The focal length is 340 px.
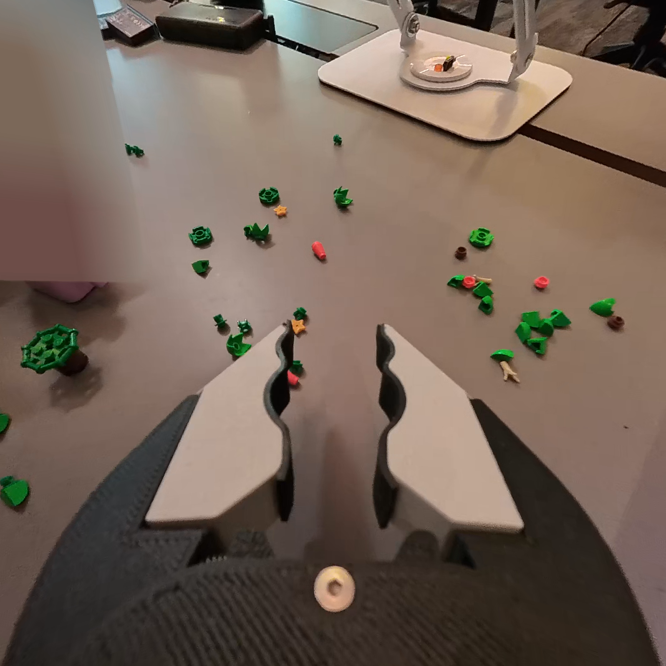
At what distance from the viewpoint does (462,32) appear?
43.5 centimetres

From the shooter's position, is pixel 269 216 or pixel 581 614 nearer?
pixel 581 614

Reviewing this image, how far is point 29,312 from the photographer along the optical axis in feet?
0.733

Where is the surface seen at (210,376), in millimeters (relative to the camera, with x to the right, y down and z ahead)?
(-70, 26, 191)

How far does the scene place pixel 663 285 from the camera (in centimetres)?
20.9

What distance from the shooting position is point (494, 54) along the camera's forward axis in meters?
0.387

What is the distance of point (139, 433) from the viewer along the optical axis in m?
0.173

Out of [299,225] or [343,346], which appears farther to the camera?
[299,225]

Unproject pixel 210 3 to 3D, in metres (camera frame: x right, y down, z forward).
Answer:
(-0.180, -0.482, 0.536)

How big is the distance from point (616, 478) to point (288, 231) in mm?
241

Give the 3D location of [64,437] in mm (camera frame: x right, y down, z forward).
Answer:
(-141, 56, 174)

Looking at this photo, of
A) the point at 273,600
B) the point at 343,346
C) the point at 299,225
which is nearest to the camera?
the point at 273,600

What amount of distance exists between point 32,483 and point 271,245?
0.626 ft

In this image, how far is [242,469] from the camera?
7.1 centimetres

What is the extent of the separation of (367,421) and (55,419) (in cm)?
16.9

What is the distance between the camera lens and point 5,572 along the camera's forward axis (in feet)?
0.462

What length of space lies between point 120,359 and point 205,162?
0.200 metres

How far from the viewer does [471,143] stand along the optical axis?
0.305 meters

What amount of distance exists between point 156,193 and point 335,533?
289mm

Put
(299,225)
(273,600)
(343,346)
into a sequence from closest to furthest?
(273,600) < (343,346) < (299,225)

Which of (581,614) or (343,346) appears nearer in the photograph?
(581,614)

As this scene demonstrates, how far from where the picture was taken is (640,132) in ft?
0.986

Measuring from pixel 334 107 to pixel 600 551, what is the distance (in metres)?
0.396
